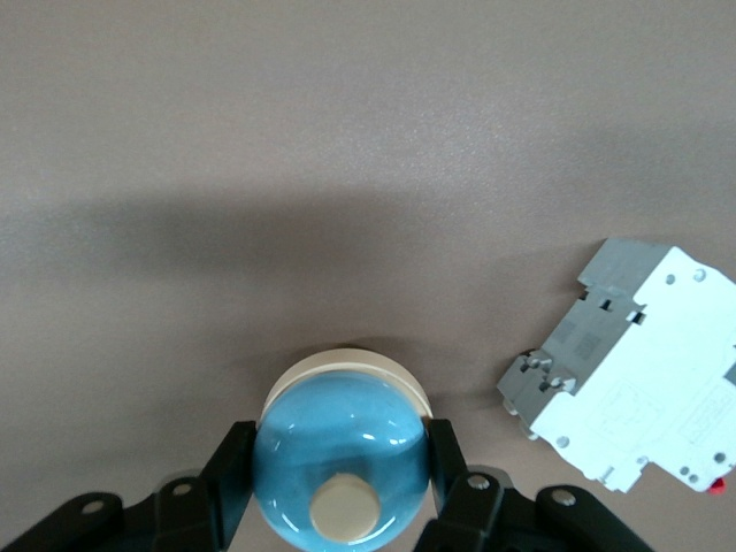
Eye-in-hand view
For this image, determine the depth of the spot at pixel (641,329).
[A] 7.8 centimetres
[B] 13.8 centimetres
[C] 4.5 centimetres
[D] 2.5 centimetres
[B] 13.8 centimetres
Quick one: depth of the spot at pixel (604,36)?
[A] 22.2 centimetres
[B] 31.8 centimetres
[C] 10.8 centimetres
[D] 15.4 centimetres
[D] 15.4 centimetres
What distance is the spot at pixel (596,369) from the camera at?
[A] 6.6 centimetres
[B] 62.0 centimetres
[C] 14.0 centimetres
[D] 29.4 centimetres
[C] 14.0 centimetres
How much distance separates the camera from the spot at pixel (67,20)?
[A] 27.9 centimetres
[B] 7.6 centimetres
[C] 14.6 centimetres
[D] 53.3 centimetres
[C] 14.6 centimetres
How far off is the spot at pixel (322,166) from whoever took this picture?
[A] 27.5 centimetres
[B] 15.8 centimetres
[B] 15.8 centimetres
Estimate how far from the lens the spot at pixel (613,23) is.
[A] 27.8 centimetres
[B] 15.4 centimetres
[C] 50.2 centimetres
[B] 15.4 centimetres
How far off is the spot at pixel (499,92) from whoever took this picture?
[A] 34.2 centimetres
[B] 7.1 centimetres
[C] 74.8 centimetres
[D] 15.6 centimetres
[D] 15.6 centimetres
